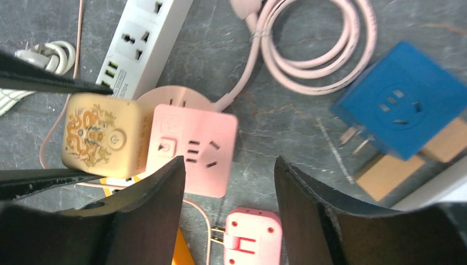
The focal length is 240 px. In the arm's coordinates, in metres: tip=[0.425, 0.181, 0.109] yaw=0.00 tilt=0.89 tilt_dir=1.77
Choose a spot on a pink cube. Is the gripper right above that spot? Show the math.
Pink cube: pixel (193, 146)
Where the gripper would land: (236, 156)
Error right in the picture ≈ -0.030 m
Error up in the picture ≈ 0.007 m
Picture right, in the arm's axes = (cos(yaw), sin(yaw)) = (cos(0.00), sin(0.00)) = (1.000, 0.000)
Picture up, in the arm's axes = (-sin(yaw), cos(yaw)) = (0.000, 1.000)
Move = error right · picture right + error up · picture up = -0.030 · (1.000, 0.000) + 0.007 · (0.000, 1.000) = (-0.030, 0.007) m
Goal = tip + move = (0.425, 0.181) + (-0.030, 0.007) = (0.395, 0.188) m
Length of the move = √((-0.030)² + 0.007²) = 0.031 m
Lined up (within 0.02 m)? 0.031 ≥ 0.02, so no
